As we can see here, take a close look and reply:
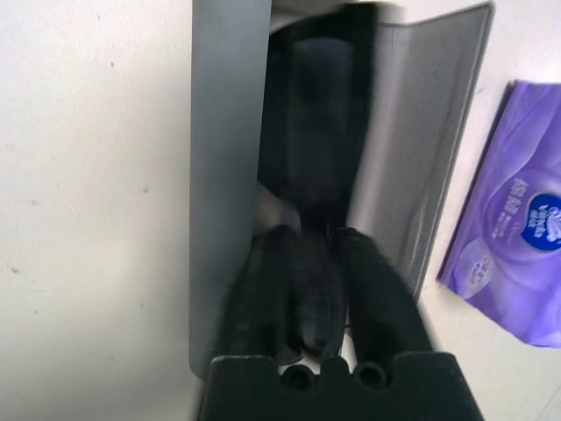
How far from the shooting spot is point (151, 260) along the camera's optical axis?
0.488ft

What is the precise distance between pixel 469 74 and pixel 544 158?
83 millimetres

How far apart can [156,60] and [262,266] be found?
3.26 inches

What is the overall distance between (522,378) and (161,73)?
0.356 metres

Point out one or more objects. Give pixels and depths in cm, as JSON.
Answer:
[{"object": "black sunglasses", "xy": [316, 148], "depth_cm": 13.9}]

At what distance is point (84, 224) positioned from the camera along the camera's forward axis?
0.442 feet

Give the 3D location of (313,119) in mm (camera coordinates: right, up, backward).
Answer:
(14, 35, -136)

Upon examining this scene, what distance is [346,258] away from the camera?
0.333 ft

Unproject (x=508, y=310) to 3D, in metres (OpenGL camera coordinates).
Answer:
(0.114, -0.049, -0.168)

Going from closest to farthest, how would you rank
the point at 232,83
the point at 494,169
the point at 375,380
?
1. the point at 375,380
2. the point at 232,83
3. the point at 494,169

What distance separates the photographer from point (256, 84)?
0.111 meters

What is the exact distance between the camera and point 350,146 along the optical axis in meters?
0.142

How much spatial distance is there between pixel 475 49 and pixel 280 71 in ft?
0.209

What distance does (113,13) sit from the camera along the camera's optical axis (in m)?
0.114

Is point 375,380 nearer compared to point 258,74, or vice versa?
point 375,380

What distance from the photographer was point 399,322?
0.079 m

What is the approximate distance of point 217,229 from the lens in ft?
0.411
